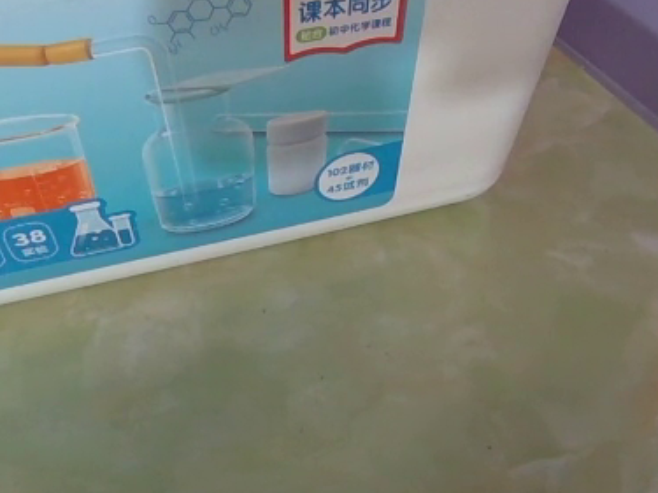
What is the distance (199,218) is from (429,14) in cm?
8.1

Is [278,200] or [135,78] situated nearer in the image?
[135,78]

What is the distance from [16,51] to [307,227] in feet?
0.32

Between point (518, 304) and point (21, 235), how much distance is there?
14.1cm

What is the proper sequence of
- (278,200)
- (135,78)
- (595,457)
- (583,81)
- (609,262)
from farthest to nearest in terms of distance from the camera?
(583,81) → (609,262) → (278,200) → (595,457) → (135,78)

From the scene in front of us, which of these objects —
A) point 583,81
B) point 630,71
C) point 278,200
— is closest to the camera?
point 278,200

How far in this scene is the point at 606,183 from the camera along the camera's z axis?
24.4cm

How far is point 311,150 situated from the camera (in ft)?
0.60

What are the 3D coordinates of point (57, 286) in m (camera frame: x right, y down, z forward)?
(-0.077, 0.011, 0.193)

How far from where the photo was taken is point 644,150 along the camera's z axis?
0.844 feet

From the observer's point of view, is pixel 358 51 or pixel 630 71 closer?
pixel 358 51

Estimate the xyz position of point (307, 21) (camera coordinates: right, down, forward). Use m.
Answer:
(-0.005, -0.050, 0.152)

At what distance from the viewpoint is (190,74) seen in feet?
0.50

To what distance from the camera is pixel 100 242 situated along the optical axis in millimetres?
184

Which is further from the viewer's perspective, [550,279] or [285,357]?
[550,279]

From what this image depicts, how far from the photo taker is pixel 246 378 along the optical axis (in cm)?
18.7

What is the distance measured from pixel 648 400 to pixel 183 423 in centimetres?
12.4

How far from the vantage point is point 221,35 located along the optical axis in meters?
0.15

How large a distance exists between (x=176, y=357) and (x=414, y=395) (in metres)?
0.07

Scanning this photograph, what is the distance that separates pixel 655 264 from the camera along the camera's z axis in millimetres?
218

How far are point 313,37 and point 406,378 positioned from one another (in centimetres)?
9.3

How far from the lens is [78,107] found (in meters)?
0.15

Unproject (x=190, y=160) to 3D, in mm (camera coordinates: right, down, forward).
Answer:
(-35, -22, 172)
